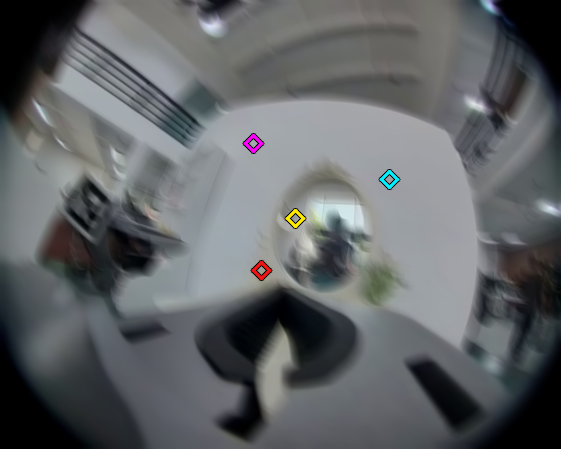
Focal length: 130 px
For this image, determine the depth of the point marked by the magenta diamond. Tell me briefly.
Approximately 114.7 centimeters.

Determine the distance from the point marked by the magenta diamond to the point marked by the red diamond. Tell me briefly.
Just about 113.2 centimeters.

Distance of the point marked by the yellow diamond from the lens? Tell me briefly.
Looks like 71.3 centimeters.

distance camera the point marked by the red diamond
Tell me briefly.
About 67.3 centimeters from the camera.

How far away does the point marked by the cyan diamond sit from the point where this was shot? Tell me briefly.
53.3 centimeters from the camera.

